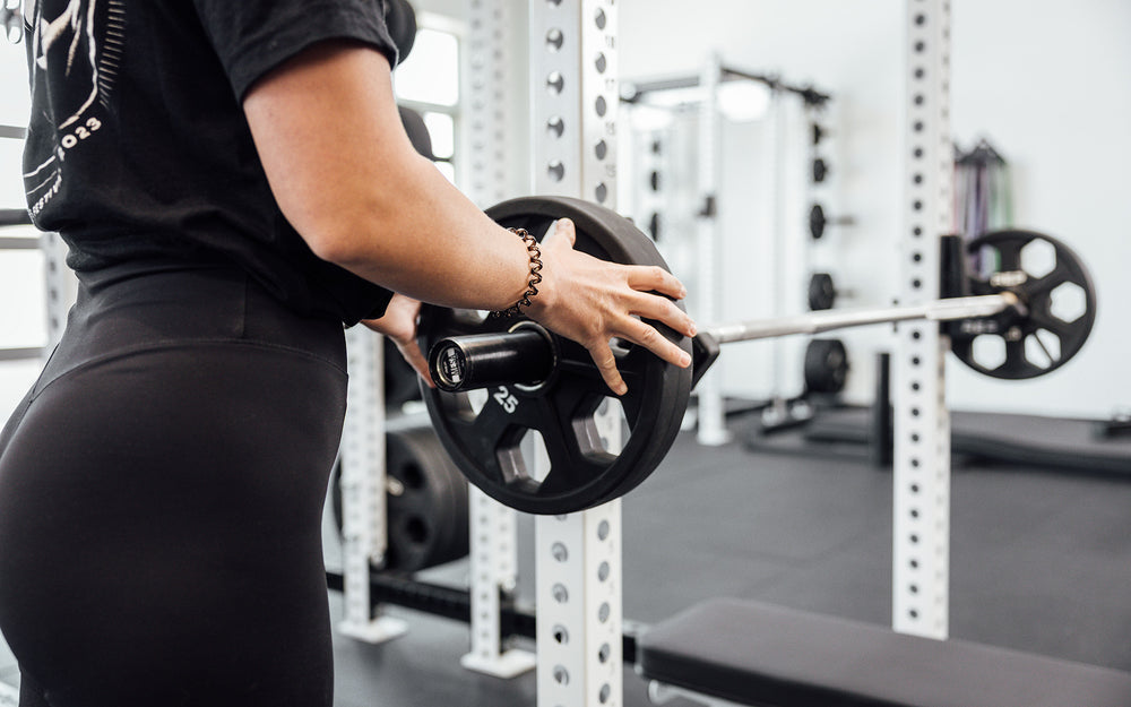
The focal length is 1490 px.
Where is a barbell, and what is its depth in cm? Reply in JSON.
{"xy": [568, 387], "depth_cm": 223.2}
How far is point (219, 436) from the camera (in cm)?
172.7
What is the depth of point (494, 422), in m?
2.34
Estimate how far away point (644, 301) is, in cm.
200.9
